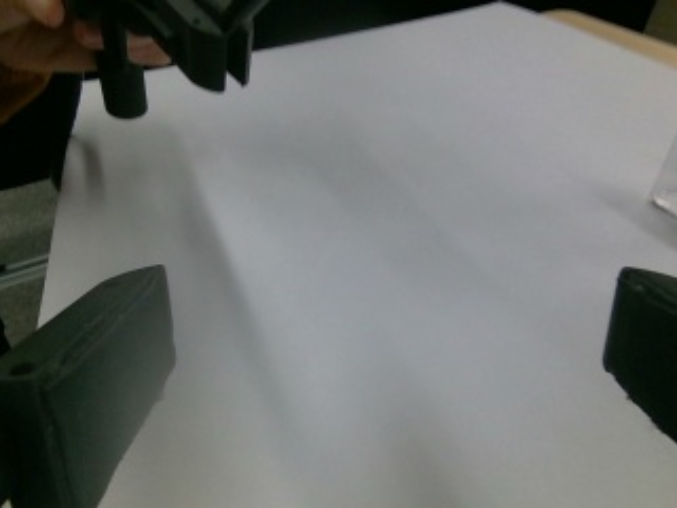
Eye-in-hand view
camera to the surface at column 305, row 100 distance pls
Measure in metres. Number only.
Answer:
0.397
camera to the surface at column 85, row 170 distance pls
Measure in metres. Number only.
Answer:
0.343
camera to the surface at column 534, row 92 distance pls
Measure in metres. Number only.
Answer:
0.375
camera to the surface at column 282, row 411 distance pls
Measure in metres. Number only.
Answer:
0.187
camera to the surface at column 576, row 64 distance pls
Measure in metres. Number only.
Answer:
0.406
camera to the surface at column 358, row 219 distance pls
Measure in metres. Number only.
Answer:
0.273
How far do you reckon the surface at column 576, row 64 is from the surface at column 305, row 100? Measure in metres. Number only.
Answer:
0.245
